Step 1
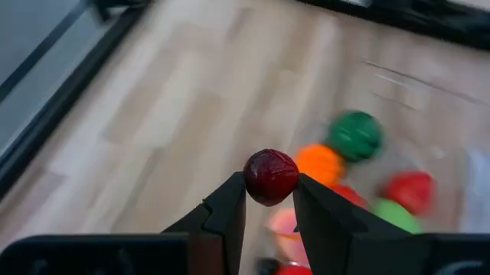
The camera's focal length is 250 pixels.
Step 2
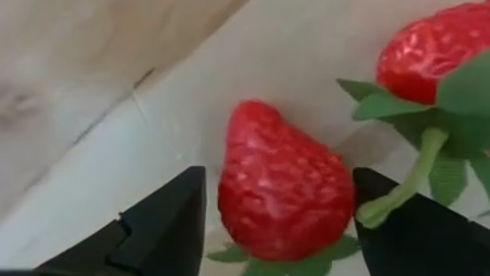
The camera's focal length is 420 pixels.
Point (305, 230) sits 89 mm from the camera.
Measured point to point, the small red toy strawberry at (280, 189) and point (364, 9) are 45 mm apart.
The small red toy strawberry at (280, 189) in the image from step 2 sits 88 mm from the camera.
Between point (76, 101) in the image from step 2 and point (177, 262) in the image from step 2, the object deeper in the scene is point (76, 101) in the image from step 2.
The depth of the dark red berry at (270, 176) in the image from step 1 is 95 mm.
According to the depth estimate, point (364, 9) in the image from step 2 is 94 mm from the camera.
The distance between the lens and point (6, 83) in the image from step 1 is 1252 mm.
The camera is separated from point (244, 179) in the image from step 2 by 91 mm.
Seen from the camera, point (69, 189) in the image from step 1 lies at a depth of 280 mm.
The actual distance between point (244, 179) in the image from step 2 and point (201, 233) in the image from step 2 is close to 18 mm.
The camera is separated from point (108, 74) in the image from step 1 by 346 mm.
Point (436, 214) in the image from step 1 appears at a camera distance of 284 mm.
